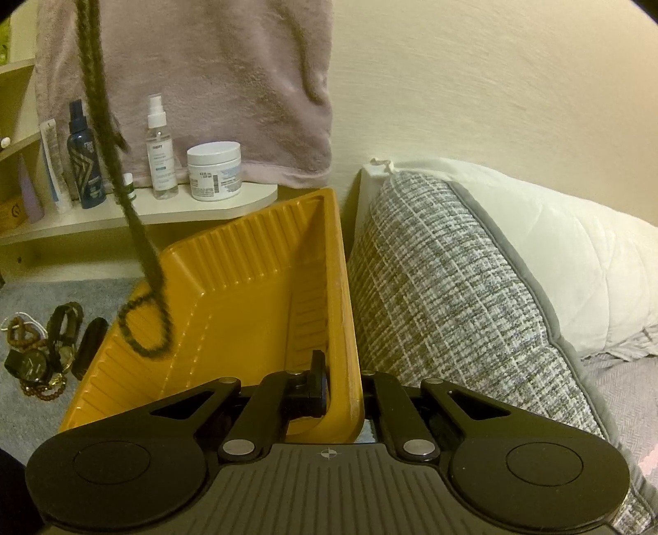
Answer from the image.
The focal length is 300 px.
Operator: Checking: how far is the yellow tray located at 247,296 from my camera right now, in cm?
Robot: 28.3cm
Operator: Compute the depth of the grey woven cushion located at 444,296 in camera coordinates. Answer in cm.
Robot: 20.2cm
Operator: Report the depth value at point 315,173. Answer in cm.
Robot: 36.7cm
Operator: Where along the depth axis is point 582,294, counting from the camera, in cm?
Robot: 31.8cm
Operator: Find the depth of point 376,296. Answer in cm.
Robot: 25.6cm
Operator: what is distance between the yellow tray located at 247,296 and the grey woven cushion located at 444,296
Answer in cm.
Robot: 17.6cm
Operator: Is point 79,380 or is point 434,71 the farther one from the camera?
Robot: Point 434,71
